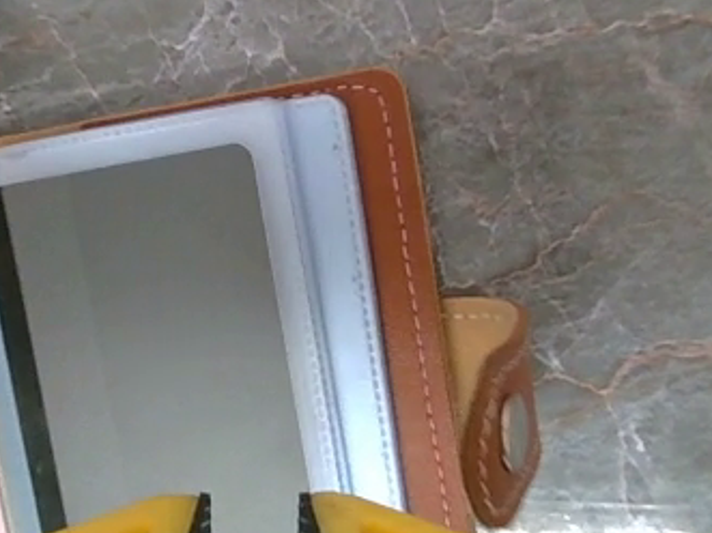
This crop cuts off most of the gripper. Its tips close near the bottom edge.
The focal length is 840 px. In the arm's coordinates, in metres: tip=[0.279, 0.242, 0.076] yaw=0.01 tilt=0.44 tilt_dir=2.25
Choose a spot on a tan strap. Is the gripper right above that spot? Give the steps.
Tan strap: pixel (485, 329)
Spot straight below the gripper: (340, 389)
Error right in the picture ≈ 0.023 m
Error up in the picture ≈ 0.010 m
Picture right, in the arm's axes = (cos(yaw), sin(yaw)) = (cos(0.01), sin(0.01)) = (1.000, 0.010)
Picture up, in the arm's axes = (-sin(yaw), cos(yaw)) = (-0.010, 1.000)
Move = error right * picture right + error up * picture up = 0.023 * (1.000, 0.010) + 0.010 * (-0.010, 1.000) = (0.023, 0.010) m
Target = tip + move = (0.279, 0.242) + (0.023, 0.010) = (0.302, 0.252) m
Length of the move = sqrt(0.023^2 + 0.010^2) = 0.025 m
Lined up (within 0.02 m)? 0.025 >= 0.02, so no
